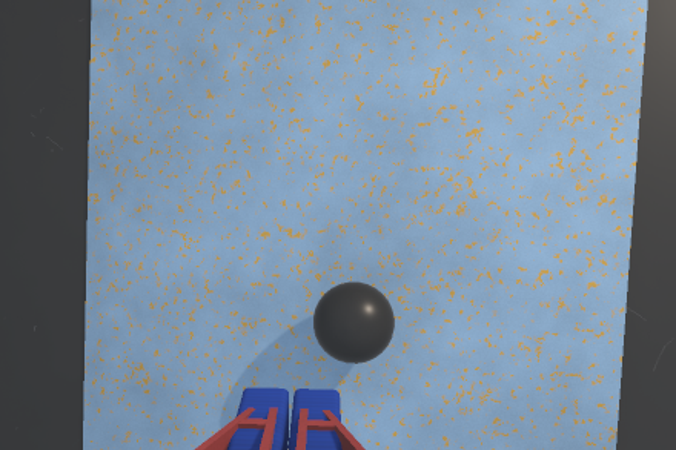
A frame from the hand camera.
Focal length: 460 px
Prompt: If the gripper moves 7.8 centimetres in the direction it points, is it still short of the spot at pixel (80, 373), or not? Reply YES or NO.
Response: YES

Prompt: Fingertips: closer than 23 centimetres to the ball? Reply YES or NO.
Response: YES

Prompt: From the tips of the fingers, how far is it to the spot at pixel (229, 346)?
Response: 18.2 centimetres

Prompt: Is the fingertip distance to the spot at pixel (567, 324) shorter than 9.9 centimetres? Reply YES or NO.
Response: NO

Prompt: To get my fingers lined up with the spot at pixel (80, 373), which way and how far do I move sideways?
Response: Left: 15.2 centimetres

